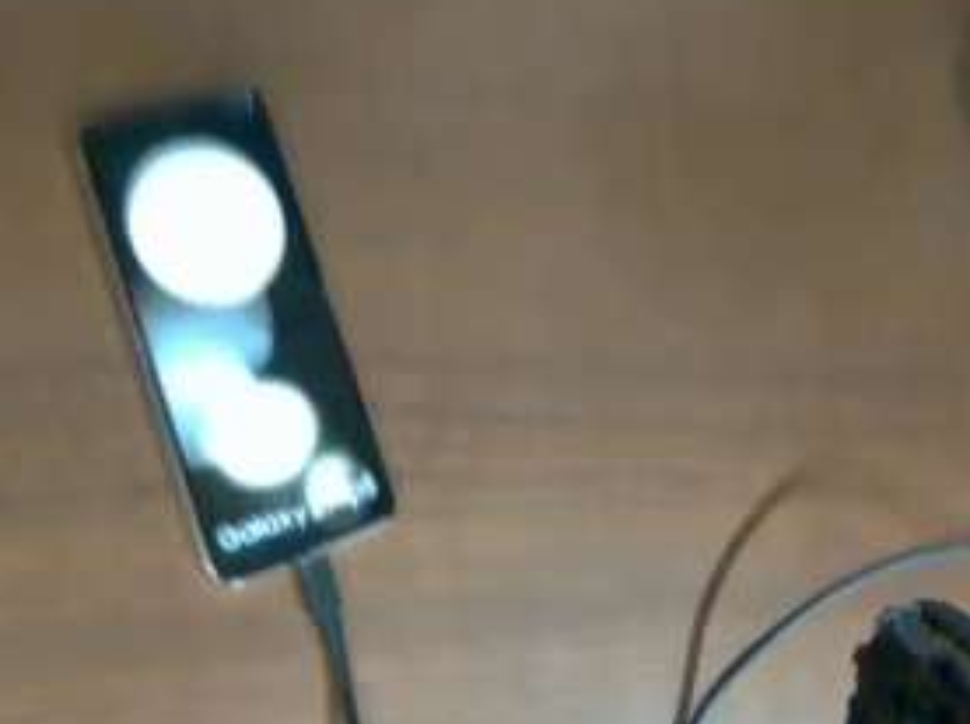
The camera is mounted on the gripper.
Is the phone's pixel x-coordinate less than half the image width?
A) yes
B) no
Answer:
A
Scanning sideways across the image, starting from which edge, left or right, would the phone turn up later?
A) right
B) left
Answer:
A
